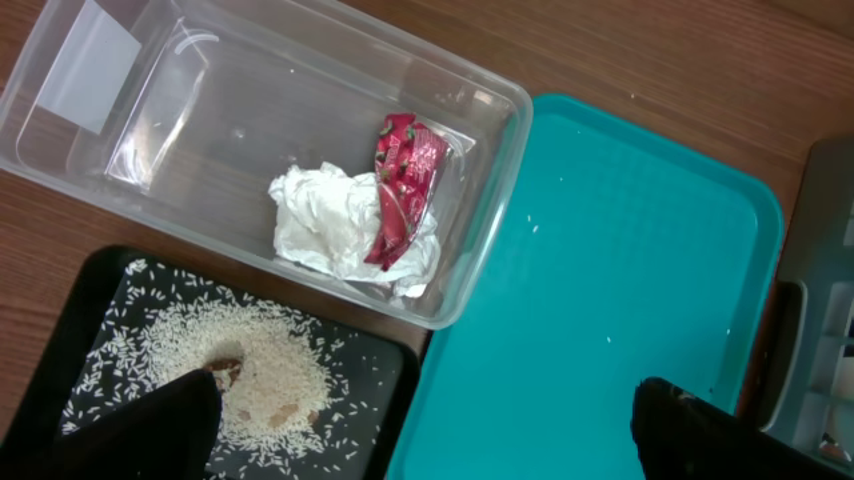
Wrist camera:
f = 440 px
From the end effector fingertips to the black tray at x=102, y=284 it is 37.0 centimeters.
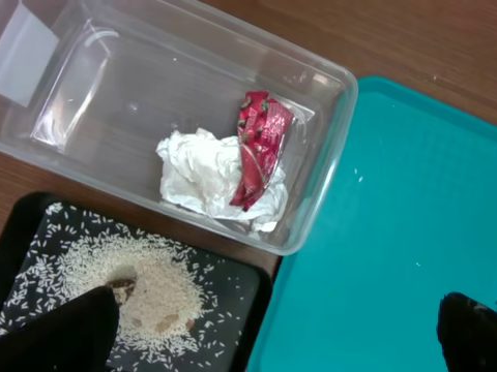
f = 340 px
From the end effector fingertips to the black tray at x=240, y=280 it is 30.4 centimeters.
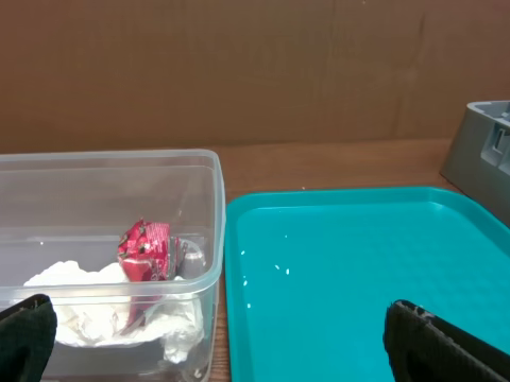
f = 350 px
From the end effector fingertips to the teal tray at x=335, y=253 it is 29.0 centimeters.
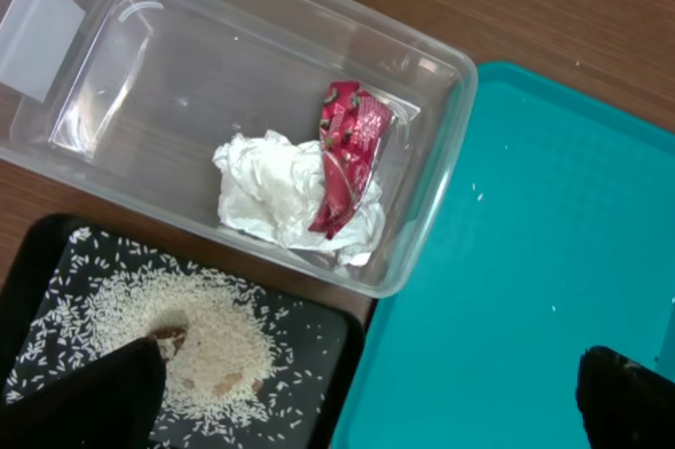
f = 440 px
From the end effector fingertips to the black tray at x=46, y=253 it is 36.9 centimeters.
